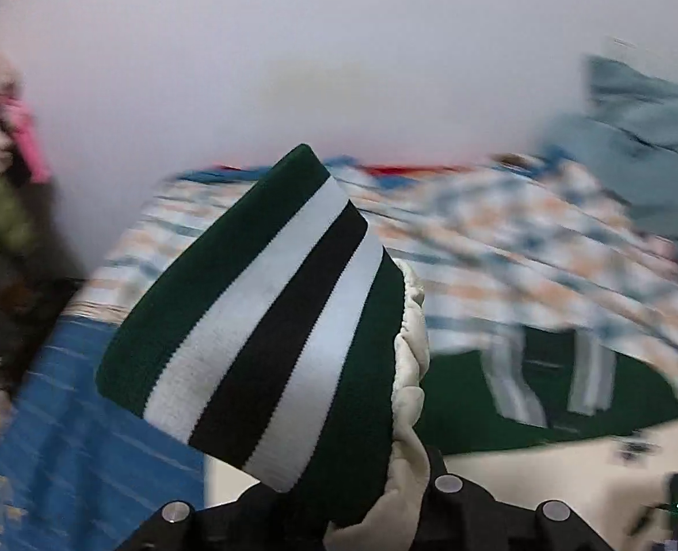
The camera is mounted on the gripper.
Is pixel <79, 264> nearer the camera than pixel <629, 348>, or is it the reverse?
Pixel <629, 348>.

distance camera pixel <477, 314>
516 mm.

How much distance separates the camera from pixel <242, 92>?
869 mm.

Give me the depth of pixel <557, 86>.
687 mm.

how far apart pixel <613, 325> and pixel <557, 86>
638 mm.

Need the closer of pixel <358, 124> and pixel <613, 325> to the camera.
Pixel <613, 325>.

